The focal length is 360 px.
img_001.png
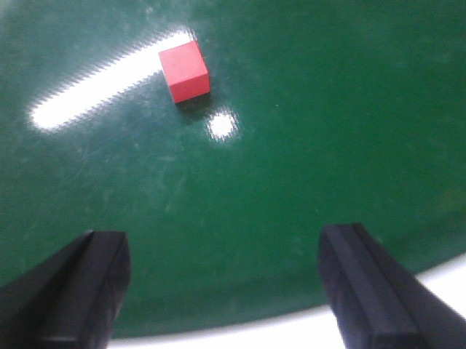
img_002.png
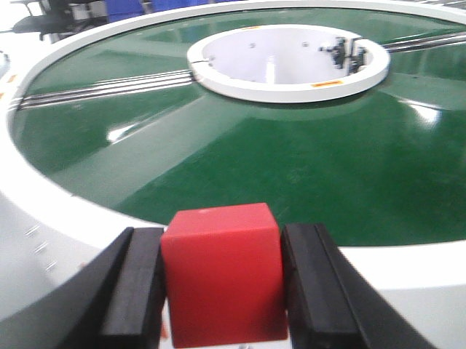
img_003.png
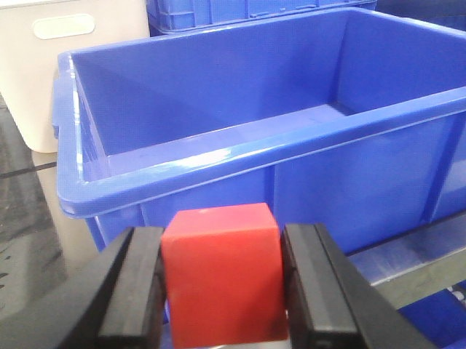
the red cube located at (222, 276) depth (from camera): 0.103 m
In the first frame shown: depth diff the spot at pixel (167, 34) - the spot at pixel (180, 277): 0.064 m
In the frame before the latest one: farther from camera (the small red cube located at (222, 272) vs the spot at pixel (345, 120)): The spot at pixel (345, 120)
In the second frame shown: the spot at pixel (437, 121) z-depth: 0.768 m
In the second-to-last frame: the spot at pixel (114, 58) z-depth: 1.297 m
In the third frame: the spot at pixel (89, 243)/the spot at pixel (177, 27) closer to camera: The spot at pixel (89, 243)
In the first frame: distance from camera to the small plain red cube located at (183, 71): 0.298 m
